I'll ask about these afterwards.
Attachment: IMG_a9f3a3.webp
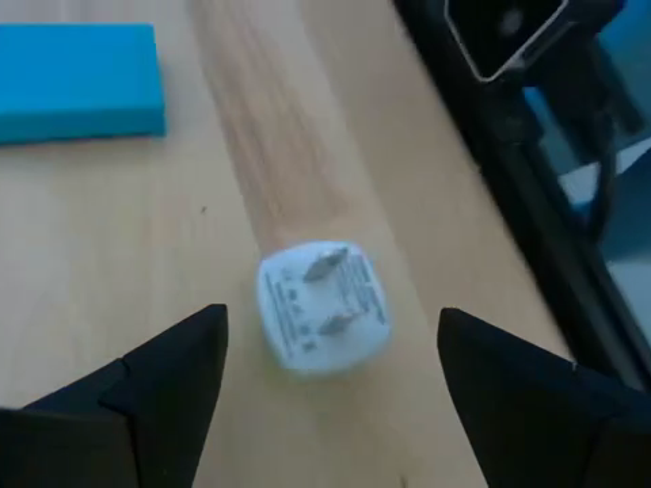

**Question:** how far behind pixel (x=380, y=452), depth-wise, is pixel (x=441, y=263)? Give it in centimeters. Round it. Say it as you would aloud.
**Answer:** Three centimetres

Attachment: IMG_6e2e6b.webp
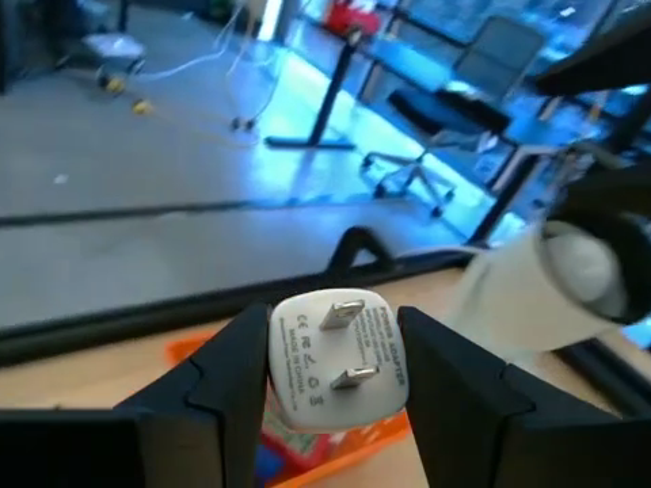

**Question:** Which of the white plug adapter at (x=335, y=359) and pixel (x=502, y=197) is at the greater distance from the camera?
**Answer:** Pixel (x=502, y=197)

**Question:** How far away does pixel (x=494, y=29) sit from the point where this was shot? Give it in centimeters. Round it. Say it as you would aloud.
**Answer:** Two hundred eighty-eight centimetres

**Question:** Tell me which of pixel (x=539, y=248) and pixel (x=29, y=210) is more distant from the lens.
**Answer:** Pixel (x=29, y=210)

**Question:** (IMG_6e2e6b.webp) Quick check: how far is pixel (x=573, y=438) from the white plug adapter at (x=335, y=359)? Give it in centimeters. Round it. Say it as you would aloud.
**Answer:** Five centimetres

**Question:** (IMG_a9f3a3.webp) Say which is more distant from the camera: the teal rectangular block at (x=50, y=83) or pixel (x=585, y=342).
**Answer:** Pixel (x=585, y=342)

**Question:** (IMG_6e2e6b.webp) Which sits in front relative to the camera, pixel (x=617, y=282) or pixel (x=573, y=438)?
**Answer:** Pixel (x=573, y=438)

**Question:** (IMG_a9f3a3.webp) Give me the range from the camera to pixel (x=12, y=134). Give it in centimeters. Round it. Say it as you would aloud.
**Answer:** Thirteen centimetres

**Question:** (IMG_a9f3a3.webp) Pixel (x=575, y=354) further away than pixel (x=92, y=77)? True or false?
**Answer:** True

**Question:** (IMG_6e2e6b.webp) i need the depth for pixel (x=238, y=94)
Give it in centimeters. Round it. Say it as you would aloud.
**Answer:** Three hundred thirty-eight centimetres

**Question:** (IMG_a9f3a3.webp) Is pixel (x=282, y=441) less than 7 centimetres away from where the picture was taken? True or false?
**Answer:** False

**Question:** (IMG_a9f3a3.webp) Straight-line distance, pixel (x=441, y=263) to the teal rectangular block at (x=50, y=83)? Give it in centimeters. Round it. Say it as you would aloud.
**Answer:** Fourteen centimetres

